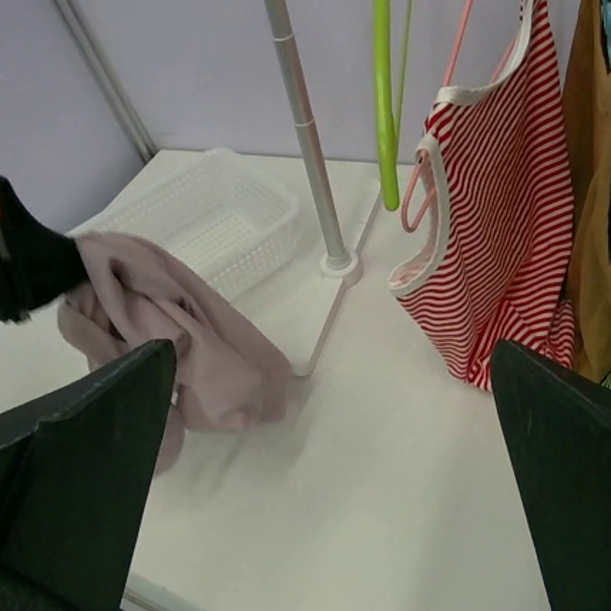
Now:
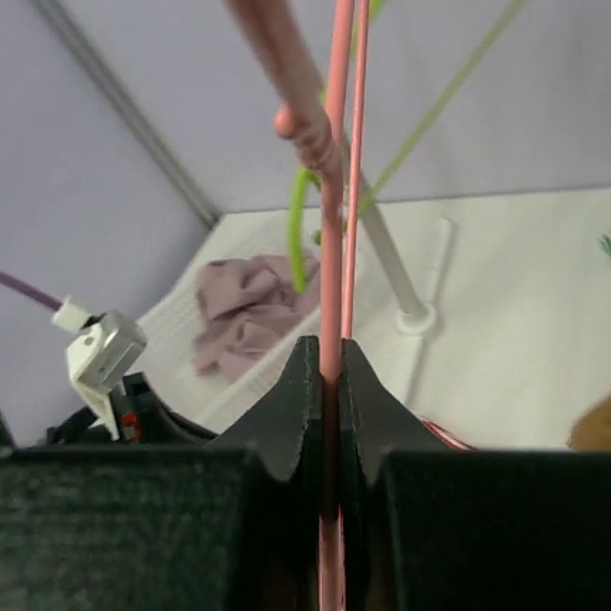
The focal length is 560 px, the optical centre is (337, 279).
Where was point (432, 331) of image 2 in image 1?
[352, 275]
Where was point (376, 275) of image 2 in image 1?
[307, 221]
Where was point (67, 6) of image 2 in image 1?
out of view
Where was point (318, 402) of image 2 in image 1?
on the gripper
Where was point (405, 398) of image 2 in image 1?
[319, 333]
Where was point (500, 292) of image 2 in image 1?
[418, 249]
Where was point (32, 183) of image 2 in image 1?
out of view
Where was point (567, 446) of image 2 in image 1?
[459, 381]
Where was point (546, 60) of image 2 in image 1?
[486, 44]
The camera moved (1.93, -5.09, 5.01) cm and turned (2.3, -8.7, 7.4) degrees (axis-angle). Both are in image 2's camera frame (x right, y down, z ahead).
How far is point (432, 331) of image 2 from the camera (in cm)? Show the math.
Same point in image 1: (352, 275)
Lens distortion: small
With the camera's turn undone = (352, 275) rotated by (-2.3, 8.7, -7.4) degrees = (439, 290)
Parallax in y = 290 − 331 = -41 px
Pixels from centre = 290 − 279 = 11 px
Depth = (focal length × move down − pixels from centre × move ahead) / parallax = (560 × (-5.09) − 11 × 5.01) / (-41) = (-2850.4 − 55.11) / (-41) = -2905.51 / (-41) = 70.9 cm
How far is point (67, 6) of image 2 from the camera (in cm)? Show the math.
Same point in image 1: out of view, so can't triangulate
Depth by eye ≈ 87.8 cm
